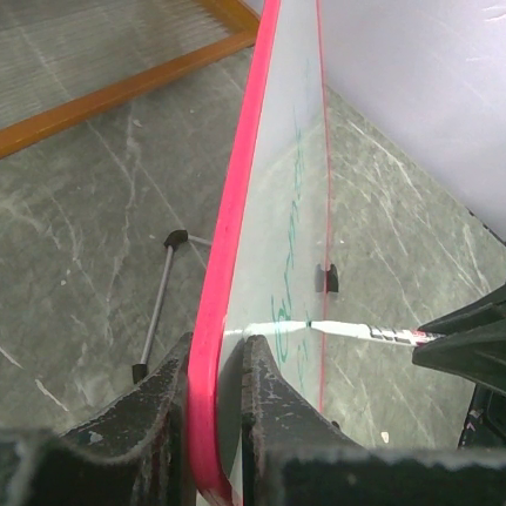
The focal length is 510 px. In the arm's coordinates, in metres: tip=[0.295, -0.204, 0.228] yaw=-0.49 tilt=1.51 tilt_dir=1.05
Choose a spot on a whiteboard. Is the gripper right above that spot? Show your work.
Whiteboard: pixel (244, 267)
Going straight down, the gripper lands at: (224, 344)
Error right in the picture ≈ -0.006 m (measured in the arm's xy plane; from this camera angle, the point appears right of the landing spot)
Error up in the picture ≈ 0.008 m
Picture right, in the arm's axes = (cos(yaw), sin(yaw)) = (cos(-0.49), sin(-0.49)) = (0.882, -0.471)
Picture up, in the arm's axes = (-sin(yaw), cos(yaw)) = (0.471, 0.882)
Move = error right × picture right + error up × picture up = -0.006 × (0.882, -0.471) + 0.008 × (0.471, 0.882) = (-0.002, 0.010) m
New position = tip + move = (0.295, -0.204) + (-0.002, 0.010) = (0.293, -0.194) m
Length of the move = √((-0.002)² + 0.010²) = 0.010 m
Lined up (within 0.02 m)? 0.010 < 0.02, so yes
